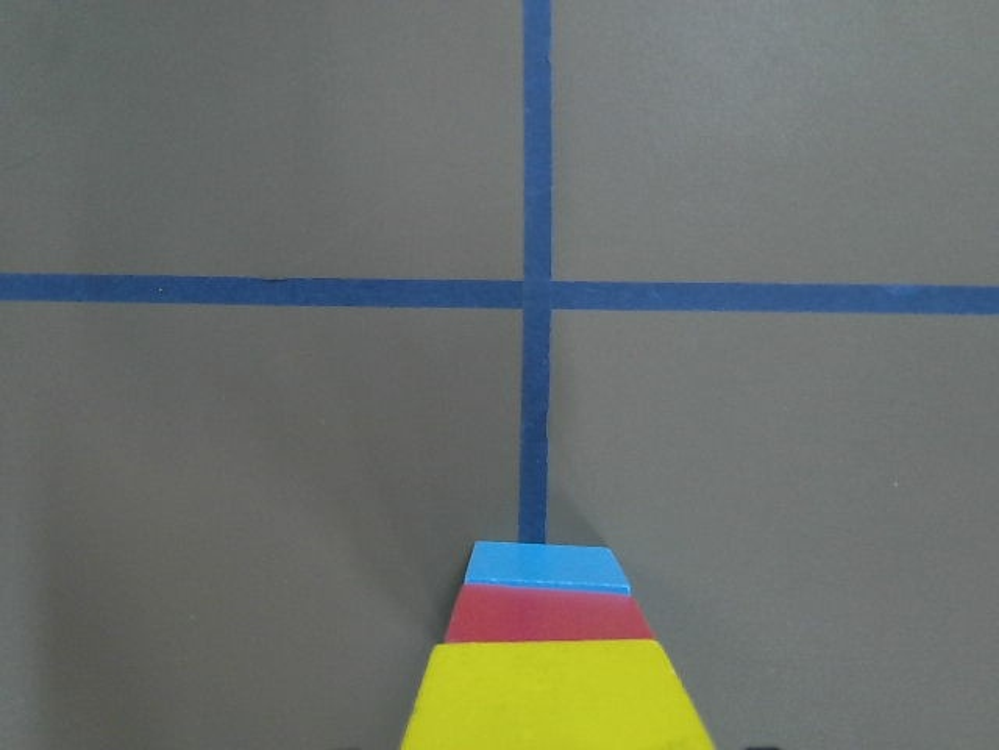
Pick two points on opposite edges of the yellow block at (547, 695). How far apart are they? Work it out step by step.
Actual size ≈ 5.3 cm
Endpoints: (419, 695), (686, 695)
Apparent size = 686 - 419 = 267 px
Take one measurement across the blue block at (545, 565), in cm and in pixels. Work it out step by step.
Actual size ≈ 4.8 cm
Endpoints: (470, 561), (622, 571)
Apparent size = √((622 - 470)² + (571 - 561)²) = 152 px
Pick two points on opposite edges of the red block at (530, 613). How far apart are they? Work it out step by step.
Actual size ≈ 5.0 cm
Endpoints: (453, 613), (640, 613)
Apparent size = 640 - 453 = 187 px
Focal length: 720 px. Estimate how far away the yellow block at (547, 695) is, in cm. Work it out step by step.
Distance = focal length × actual size / apparent size = 720 × 5.3 / 267 = 14.3 cm
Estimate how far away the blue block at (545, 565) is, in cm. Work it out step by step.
Distance = focal length × actual size / apparent size = 720 × 4.8 / 152 = 22.7 cm
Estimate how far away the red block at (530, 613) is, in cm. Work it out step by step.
Distance = focal length × actual size / apparent size = 720 × 5.0 / 187 = 19.3 cm
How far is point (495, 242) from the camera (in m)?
0.259
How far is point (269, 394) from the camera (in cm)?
26.2
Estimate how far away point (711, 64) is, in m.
0.256
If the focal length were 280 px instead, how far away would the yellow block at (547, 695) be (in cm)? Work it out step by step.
Distance = focal length × actual size / apparent size = 280 × 5.3 / 267 = 5.6 cm
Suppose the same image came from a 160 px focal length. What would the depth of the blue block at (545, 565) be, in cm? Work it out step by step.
Distance = focal length × actual size / apparent size = 160 × 4.8 / 152 = 5.1 cm
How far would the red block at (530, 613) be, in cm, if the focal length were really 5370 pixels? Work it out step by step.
Distance = focal length × actual size / apparent size = 5370 × 5.0 / 187 = 143.6 cm
